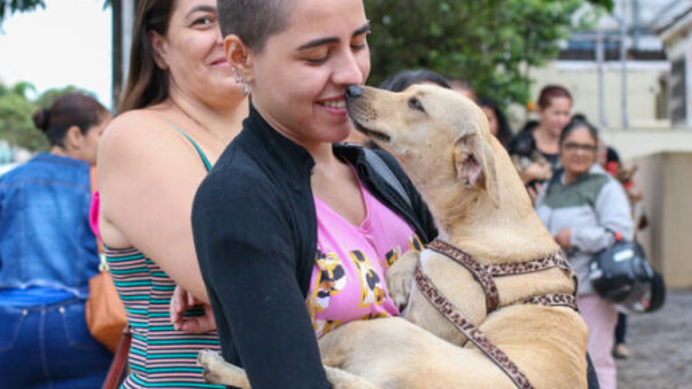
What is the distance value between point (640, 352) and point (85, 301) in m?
7.64

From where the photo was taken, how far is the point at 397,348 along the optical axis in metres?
1.78

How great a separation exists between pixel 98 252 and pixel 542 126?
373 centimetres

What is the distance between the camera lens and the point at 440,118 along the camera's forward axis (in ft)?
8.19

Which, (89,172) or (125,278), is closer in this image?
(125,278)

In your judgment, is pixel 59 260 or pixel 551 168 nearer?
pixel 59 260

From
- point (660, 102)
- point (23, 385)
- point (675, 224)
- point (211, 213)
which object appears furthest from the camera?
point (660, 102)

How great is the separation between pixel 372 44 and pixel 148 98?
17.2 m

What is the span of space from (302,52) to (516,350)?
2.09ft

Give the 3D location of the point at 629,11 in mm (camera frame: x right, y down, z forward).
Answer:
(10007, -6460, 37557)

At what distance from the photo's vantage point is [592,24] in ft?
100

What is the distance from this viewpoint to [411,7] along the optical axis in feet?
64.1

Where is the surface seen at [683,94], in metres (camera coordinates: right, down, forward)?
(9.38, -2.78, 29.63)

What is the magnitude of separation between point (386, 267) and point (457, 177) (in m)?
0.37

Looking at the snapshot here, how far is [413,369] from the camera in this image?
173 cm

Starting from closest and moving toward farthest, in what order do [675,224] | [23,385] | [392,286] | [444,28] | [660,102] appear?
[392,286], [23,385], [675,224], [444,28], [660,102]

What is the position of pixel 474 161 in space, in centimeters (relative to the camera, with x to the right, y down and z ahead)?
(29, -8, 243)

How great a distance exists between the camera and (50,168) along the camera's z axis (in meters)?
5.01

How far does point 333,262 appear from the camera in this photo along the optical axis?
1.87 m

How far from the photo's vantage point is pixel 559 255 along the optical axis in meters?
2.22

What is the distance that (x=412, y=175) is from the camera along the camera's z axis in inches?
98.7

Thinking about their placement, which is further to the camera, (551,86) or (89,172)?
(551,86)

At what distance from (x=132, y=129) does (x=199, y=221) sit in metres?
0.78
